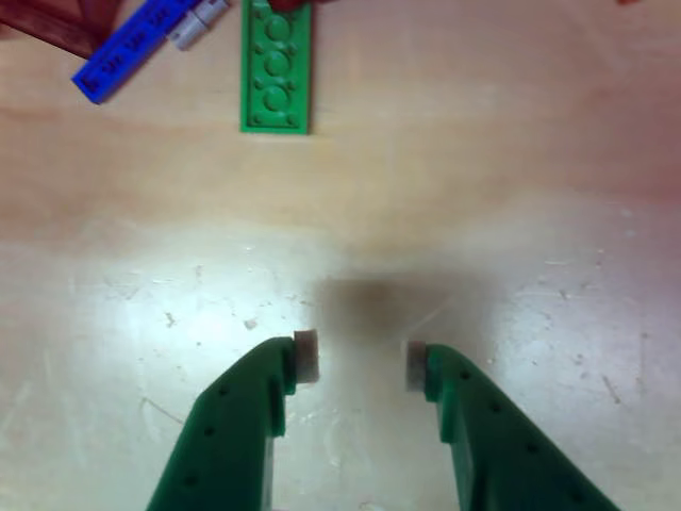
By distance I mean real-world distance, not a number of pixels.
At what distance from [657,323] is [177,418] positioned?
0.628 feet

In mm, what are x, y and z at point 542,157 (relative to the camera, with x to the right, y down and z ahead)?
(75, -38, 137)

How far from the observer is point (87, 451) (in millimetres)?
157

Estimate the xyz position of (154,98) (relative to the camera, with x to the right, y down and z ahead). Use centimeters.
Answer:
(-7.1, -6.3, 14.4)

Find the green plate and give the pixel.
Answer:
(278, 70)

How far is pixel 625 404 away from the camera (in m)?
0.140

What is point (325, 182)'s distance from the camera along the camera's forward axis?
0.469ft

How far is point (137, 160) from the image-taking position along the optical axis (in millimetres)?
147

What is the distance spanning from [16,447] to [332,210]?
0.175 meters

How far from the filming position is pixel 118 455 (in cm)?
15.6

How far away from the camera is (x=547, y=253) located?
13.9 centimetres

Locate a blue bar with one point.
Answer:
(132, 48)

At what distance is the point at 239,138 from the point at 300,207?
0.115 ft

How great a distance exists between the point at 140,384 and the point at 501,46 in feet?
0.632

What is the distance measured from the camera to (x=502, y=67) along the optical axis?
0.445 feet

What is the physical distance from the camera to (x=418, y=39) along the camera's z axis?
0.449ft
